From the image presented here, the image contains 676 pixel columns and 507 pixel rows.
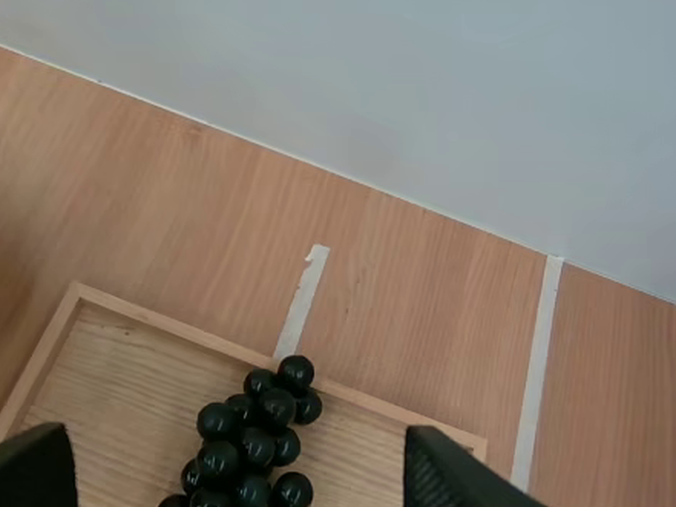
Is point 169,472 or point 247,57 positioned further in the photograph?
point 247,57

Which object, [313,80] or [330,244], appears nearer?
[313,80]

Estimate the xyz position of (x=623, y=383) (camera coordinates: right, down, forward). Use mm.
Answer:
(195, 90, 411)

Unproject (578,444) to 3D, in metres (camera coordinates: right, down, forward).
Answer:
(0.156, 0.125, 0.386)

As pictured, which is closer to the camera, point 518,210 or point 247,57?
point 247,57

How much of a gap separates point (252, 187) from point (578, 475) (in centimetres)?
28.6

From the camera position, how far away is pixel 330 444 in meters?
0.343

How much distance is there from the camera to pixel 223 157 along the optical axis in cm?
41.8

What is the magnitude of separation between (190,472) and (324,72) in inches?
9.13

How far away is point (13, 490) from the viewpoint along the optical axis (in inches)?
3.51

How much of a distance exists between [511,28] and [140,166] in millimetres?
247

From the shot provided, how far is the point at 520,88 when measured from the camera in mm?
319

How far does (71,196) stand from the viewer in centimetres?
38.2

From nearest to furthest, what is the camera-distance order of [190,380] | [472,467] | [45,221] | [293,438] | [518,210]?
[472,467] → [293,438] → [190,380] → [45,221] → [518,210]

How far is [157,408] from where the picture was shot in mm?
330

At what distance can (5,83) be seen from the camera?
0.404 metres

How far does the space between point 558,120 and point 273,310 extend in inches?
7.85

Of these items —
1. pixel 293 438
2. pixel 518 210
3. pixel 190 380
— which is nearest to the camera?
pixel 293 438

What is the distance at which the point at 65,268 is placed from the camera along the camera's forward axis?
14.21 inches

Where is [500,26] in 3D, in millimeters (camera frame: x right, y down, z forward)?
(76, -107, 291)

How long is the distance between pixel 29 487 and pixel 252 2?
28.4 centimetres

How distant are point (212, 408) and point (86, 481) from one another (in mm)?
86

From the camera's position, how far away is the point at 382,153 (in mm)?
399
